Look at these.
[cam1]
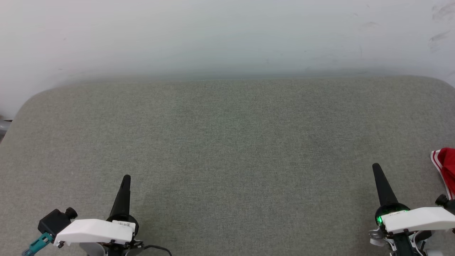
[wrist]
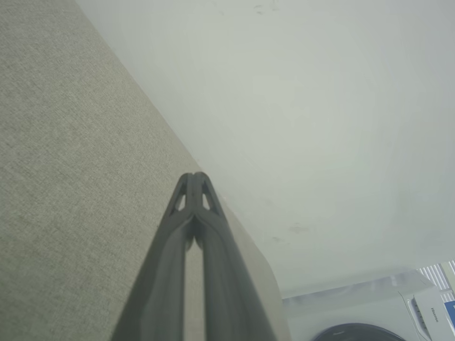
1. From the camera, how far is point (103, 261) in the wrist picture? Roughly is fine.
About 180 millimeters.
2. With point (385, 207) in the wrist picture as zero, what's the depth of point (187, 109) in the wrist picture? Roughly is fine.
About -253 millimeters.
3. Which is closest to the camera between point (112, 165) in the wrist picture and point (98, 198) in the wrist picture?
Point (98, 198) in the wrist picture.
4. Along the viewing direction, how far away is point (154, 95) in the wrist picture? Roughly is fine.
About 564 millimeters.
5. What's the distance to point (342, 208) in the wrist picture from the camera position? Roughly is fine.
About 836 millimeters.
